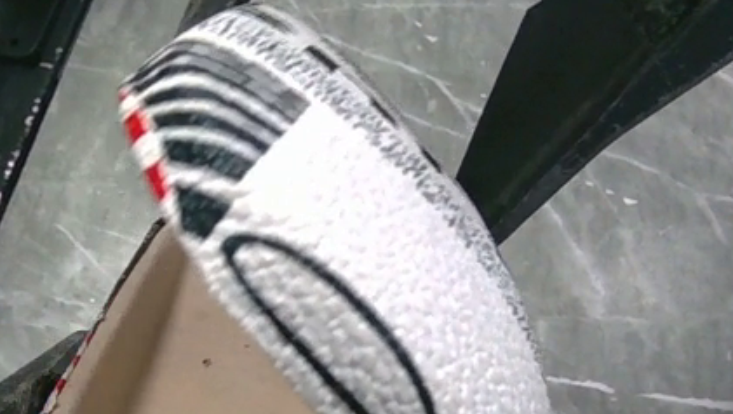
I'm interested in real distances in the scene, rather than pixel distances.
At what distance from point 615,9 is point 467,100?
28.1cm

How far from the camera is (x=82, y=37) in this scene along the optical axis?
454mm

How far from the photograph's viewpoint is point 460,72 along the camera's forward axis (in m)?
0.441

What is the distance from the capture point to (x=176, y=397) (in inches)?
3.12

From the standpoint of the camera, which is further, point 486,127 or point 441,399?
point 486,127

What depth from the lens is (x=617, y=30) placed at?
14.7 cm

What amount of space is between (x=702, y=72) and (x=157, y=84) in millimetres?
102

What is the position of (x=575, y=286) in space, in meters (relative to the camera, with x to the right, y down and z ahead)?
(0.100, 0.039, 0.376)

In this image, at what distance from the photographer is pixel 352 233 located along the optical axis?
7.0 cm

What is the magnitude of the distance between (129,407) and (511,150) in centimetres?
10.0

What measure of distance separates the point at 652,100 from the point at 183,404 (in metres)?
0.103

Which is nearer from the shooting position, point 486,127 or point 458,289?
point 458,289

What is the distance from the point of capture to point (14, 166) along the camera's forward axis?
40.7 cm

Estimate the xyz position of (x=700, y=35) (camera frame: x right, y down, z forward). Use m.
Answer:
(0.056, -0.029, 0.136)

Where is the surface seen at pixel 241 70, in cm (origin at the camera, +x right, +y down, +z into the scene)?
(-1.3, -1.4, 7.9)

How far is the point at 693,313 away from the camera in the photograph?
1.214ft

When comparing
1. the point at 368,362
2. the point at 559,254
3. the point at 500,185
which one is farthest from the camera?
the point at 559,254

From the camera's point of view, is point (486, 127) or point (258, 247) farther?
point (486, 127)

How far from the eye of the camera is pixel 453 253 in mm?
74

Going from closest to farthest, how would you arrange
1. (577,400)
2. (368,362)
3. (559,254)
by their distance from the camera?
1. (368,362)
2. (577,400)
3. (559,254)

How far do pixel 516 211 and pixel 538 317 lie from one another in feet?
0.747

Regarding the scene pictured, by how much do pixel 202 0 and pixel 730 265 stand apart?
333 millimetres

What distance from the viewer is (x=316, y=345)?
6.6 cm
